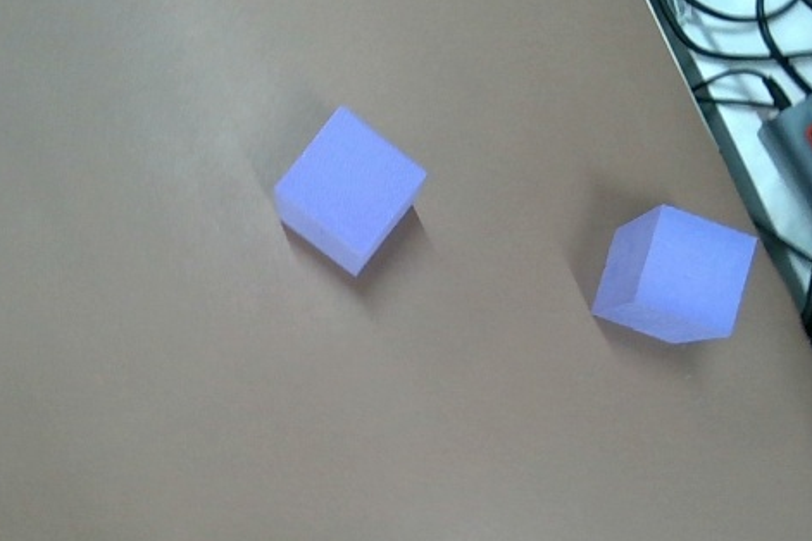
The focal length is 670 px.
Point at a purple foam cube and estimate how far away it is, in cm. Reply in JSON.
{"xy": [678, 266], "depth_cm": 37.5}
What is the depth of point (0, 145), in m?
0.40
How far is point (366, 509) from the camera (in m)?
0.41
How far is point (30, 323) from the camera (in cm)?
40.0
